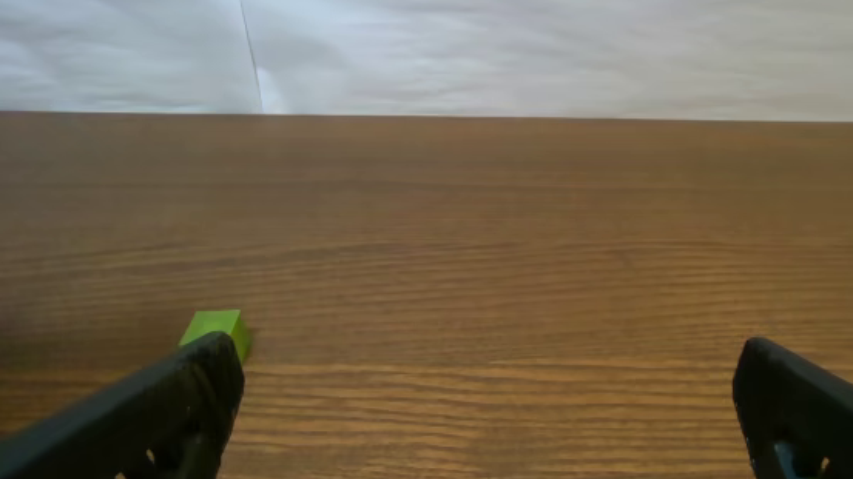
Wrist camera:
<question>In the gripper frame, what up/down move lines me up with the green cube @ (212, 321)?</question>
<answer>The TCP, moving up or down in gripper coordinates to center on the green cube @ (212, 321), needs to go 5.1 in down.</answer>
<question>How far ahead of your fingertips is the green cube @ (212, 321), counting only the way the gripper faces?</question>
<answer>In the pointing direction, the distance still to close between the jaws and the green cube @ (212, 321) is 6.3 in.</answer>
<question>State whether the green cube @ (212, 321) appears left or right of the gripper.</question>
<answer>To bring the tool in line with the green cube @ (212, 321), nudge it left.</answer>
